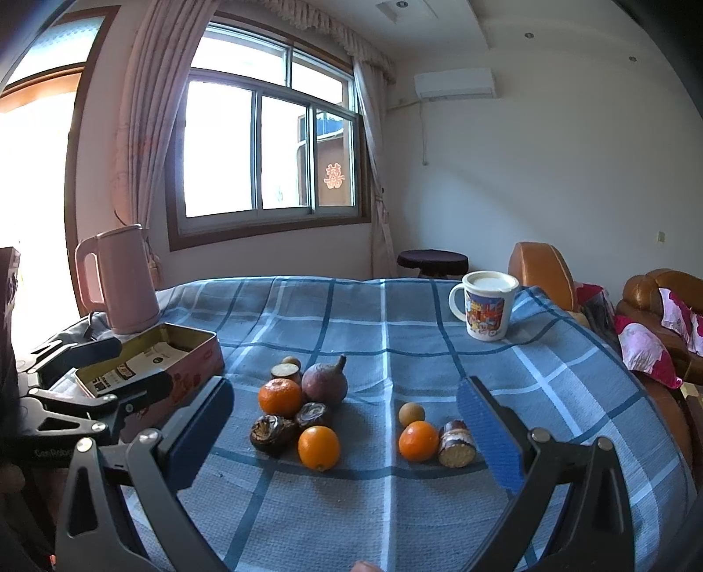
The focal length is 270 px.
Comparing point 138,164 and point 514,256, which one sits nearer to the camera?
point 138,164

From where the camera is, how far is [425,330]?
45.5cm

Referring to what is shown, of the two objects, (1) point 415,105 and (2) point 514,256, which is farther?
(1) point 415,105

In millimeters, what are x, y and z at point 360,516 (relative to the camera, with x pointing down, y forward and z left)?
(159, 152, -13)

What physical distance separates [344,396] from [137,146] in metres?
1.29

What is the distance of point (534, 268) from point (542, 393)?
111.8 centimetres

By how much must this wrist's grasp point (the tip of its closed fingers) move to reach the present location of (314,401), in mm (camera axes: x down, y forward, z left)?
(65, 130, 30)

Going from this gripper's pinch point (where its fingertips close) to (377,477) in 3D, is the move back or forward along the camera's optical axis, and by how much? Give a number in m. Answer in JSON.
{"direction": "forward", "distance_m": 0.057}

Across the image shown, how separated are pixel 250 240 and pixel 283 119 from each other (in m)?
0.99

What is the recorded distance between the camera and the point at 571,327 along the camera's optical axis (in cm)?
29.5

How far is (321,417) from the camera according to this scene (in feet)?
0.77

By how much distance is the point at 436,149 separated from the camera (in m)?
2.22

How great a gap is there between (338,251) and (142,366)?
2.02 m

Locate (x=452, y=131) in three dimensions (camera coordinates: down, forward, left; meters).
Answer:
(-1.632, 2.055, -1.054)

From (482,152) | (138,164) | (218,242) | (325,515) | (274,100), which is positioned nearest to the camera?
(325,515)

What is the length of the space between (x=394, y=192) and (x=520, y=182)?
1.31 metres

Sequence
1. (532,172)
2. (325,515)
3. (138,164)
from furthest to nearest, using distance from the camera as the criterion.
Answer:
(532,172)
(138,164)
(325,515)

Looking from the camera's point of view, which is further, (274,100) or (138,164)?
(274,100)

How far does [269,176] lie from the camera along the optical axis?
1.67 meters

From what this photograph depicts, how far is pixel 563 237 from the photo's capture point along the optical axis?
173.0 centimetres

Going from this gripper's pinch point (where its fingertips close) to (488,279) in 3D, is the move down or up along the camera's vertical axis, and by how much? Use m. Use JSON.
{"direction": "up", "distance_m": 0.075}

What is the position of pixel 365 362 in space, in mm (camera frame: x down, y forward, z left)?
(84, 366, -31)

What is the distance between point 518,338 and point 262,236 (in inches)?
60.54

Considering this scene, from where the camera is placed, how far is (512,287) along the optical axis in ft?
1.19

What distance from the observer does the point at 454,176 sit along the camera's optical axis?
7.271ft

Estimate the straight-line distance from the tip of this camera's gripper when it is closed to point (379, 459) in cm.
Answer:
13.1

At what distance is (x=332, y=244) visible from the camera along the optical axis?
217.5 centimetres
